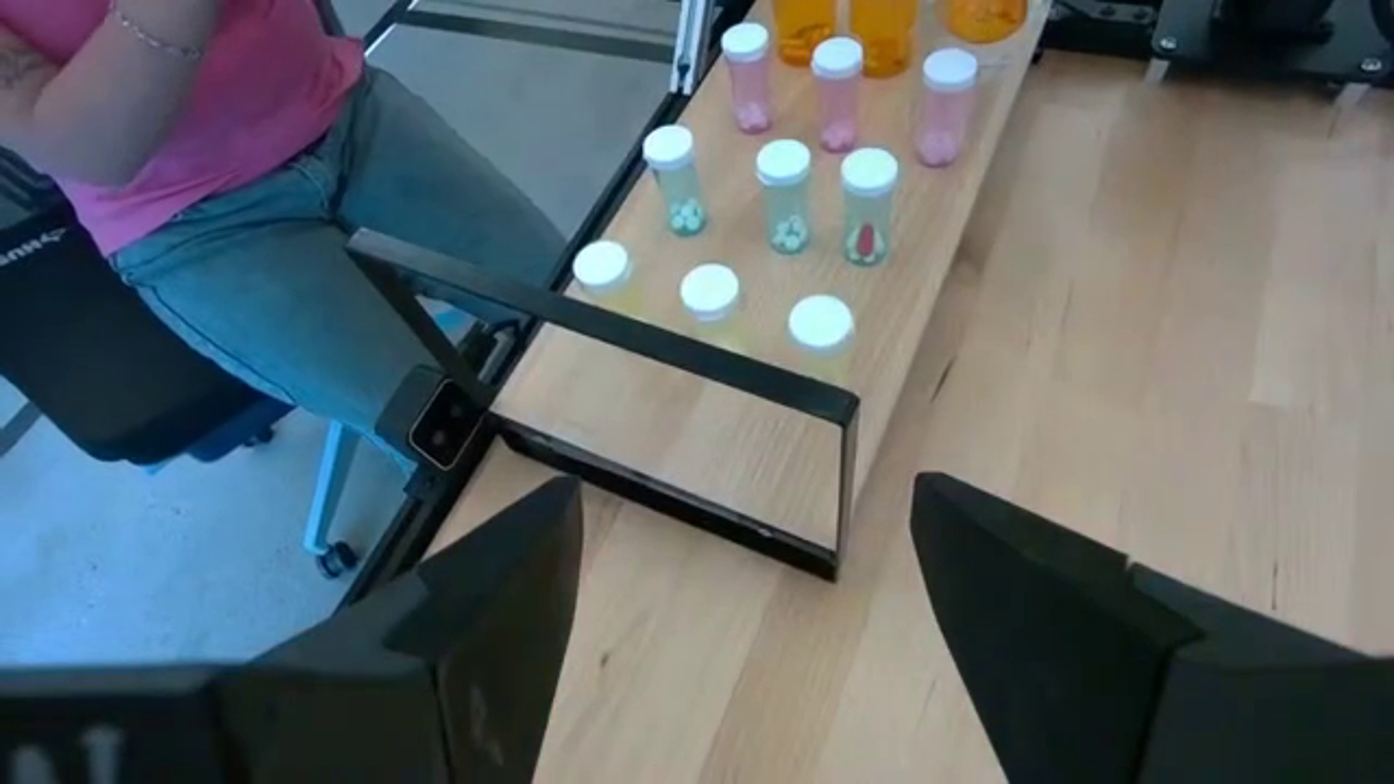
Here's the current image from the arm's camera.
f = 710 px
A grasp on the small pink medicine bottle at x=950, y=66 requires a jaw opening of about 2.8 cm.
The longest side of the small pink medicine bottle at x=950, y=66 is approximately 6.5 cm.
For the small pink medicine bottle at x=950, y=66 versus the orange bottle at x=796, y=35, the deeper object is the orange bottle.
